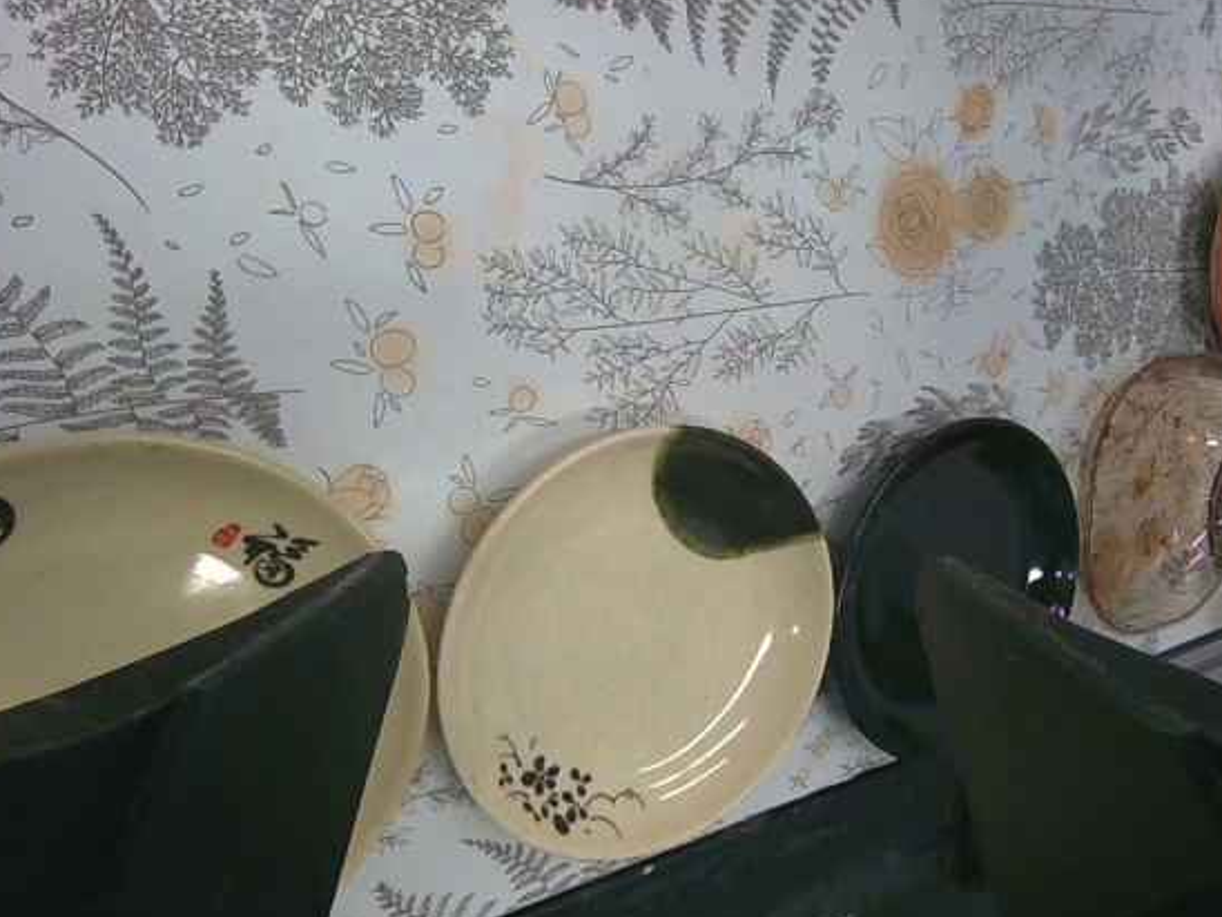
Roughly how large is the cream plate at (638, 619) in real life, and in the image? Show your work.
Physical span ≈ 14.8 cm
Edge pixels: (535, 841), (735, 440)
Span in the image = √((735 − 535)² + (841 − 440)²) = 448 px
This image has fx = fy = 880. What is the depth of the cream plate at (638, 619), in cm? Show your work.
Depth = focal length × physical span ÷ span in the image = 880 × 14.8 ÷ 448 = 29.1 cm
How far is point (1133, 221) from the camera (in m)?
0.42
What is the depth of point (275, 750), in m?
0.10
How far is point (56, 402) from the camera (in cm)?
21.4
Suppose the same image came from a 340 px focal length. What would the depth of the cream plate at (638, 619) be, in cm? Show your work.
Depth = focal length × physical span ÷ span in the image = 340 × 14.8 ÷ 448 = 11.2 cm
